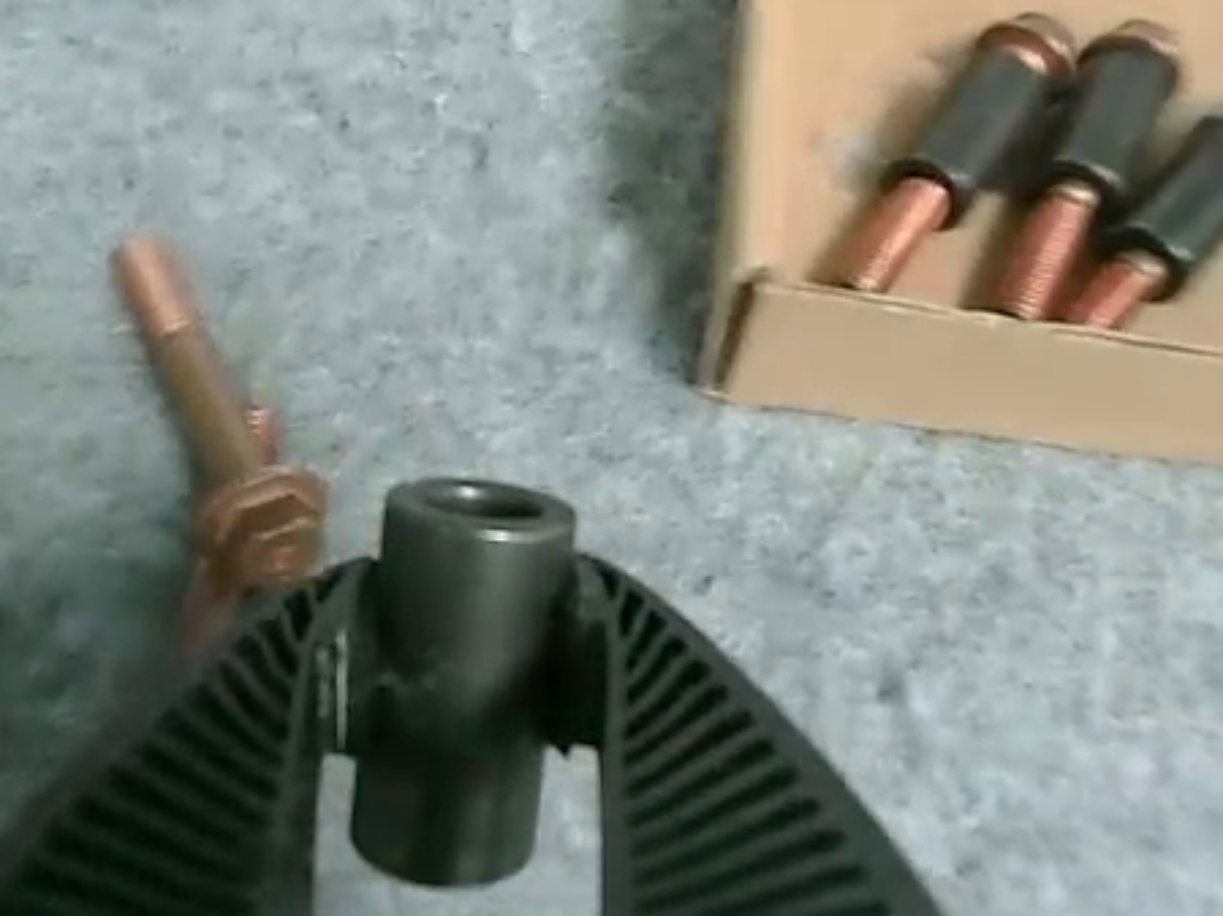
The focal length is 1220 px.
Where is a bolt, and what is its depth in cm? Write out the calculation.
Location: (990, 112)
Edge pixels: (923, 135), (991, 183)
Size in pixels = sqrt((991 - 923)^2 + (183 - 135)^2) = 83 px
Physical size: about 1.5 cm
Depth = focal length * physical size / size in pixels = 1220 * 1.5 / 83 = 22.0 cm
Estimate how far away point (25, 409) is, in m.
0.209
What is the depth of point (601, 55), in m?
0.256
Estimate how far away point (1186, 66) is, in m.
0.258
